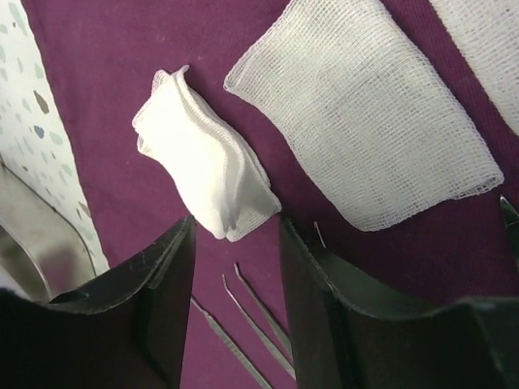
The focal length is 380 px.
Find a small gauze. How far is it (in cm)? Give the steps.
Pixel: (373, 127)
Edge pixels: (280, 16), (431, 204)
Span in the image = sqrt((431 - 280)^2 + (204 - 16)^2) = 241 px
Actual span: about 6.6 cm
Distance from the camera = focal length * actual span / span in the image = 380 * 6.6 / 241 = 10.4 cm
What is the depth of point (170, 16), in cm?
13.9
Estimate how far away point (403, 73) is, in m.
0.092
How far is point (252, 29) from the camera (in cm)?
11.7
